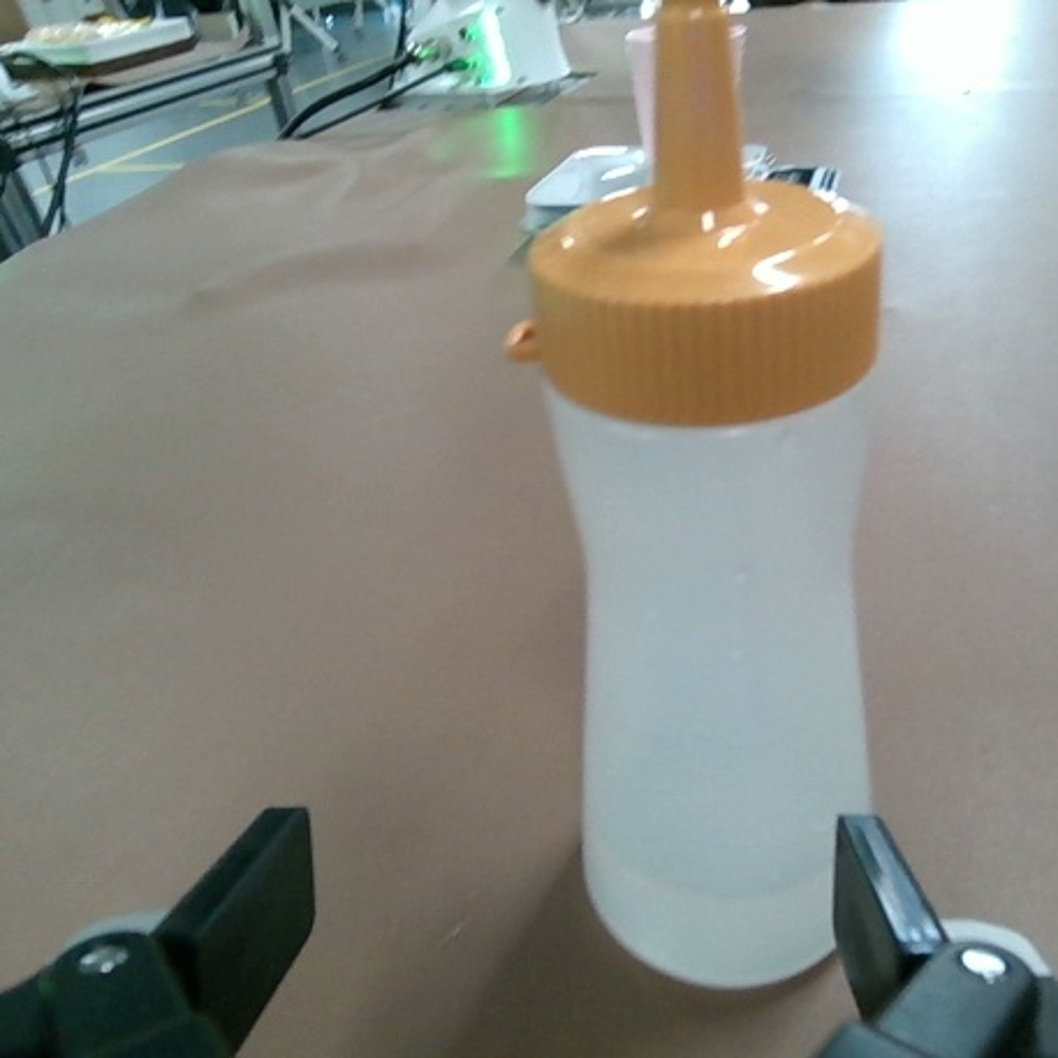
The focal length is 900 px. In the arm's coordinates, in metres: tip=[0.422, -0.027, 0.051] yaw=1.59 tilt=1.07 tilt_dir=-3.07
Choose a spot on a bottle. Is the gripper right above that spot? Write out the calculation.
Bottle: pixel (716, 619)
Going straight down, the gripper lands at: (617, 990)
Gap right in the picture ≈ 0.027 m
Gap up in the picture ≈ 0.007 m
Picture right, in the arm's axes = (cos(yaw), sin(yaw)) = (cos(1.59), sin(1.59)) = (-0.019, 1.000)
Picture up, in the arm's axes = (-sin(yaw), cos(yaw)) = (-1.000, -0.019)
Move = gap right × picture right + gap up × picture up = 0.027 × (-0.019, 1.000) + 0.007 × (-1.000, -0.019) = (-0.008, 0.027) m
New position = tip + move = (0.422, -0.027) + (-0.008, 0.027) = (0.414, 0.000) m
Distance to move = √((-0.008)² + 0.027²) = 0.028 m
Lined up (within 0.02 m)? 0.028 ≥ 0.02, so no
